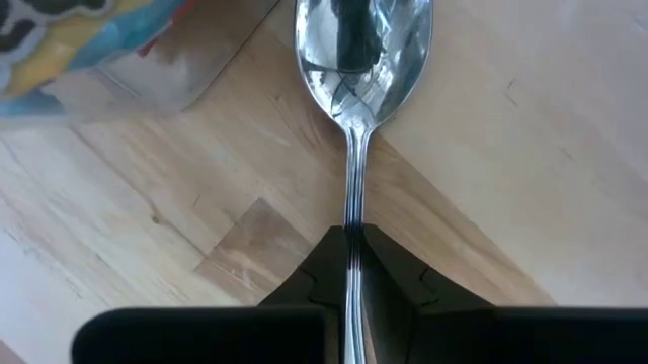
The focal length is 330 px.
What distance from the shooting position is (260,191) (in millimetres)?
116

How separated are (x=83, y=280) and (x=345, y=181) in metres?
0.11

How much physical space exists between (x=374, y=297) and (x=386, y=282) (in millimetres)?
13

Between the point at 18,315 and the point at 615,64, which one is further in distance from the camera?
the point at 18,315

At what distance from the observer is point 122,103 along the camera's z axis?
0.385 feet

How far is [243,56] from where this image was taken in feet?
0.36

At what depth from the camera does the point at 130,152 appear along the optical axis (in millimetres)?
120

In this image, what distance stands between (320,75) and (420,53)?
0.101 feet

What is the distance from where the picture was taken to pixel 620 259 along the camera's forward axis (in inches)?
4.13

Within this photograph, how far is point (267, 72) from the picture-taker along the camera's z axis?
0.11 meters

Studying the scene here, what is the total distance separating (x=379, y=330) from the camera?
8.0cm

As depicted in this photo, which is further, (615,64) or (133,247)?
(133,247)

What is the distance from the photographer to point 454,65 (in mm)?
103

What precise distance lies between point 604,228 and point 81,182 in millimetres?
184

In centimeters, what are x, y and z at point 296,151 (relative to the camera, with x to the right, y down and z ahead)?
(-1.0, -1.2, 11.3)

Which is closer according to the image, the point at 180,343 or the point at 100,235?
the point at 180,343

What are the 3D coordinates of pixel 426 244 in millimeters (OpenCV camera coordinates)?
(34, 20, 112)
